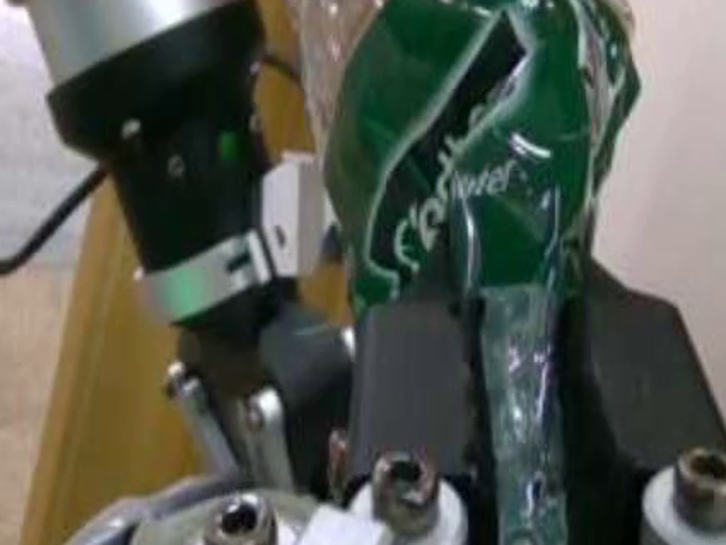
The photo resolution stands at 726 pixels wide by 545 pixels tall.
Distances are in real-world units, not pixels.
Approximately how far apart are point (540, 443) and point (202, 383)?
171mm

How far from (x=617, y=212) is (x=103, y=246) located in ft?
1.884

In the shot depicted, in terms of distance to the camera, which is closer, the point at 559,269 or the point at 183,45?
the point at 559,269

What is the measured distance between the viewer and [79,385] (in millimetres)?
497

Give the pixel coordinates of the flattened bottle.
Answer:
(460, 106)

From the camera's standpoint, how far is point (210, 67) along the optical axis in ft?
0.738

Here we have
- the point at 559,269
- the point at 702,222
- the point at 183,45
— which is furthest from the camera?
the point at 702,222

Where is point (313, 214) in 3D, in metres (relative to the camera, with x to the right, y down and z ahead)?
(-0.014, -0.012, 0.240)

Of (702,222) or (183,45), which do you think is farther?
(702,222)

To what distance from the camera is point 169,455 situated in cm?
54.7

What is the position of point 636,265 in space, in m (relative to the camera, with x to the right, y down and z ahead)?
(0.289, -0.005, 0.855)

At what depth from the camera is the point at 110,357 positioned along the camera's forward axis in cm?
49.6

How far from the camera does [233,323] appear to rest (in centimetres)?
23.7

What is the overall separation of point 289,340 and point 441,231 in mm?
122

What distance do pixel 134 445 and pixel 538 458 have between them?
1.471 feet

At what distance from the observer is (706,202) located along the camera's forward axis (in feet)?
2.648

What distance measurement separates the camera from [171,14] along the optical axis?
0.216m

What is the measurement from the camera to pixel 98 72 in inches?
8.60
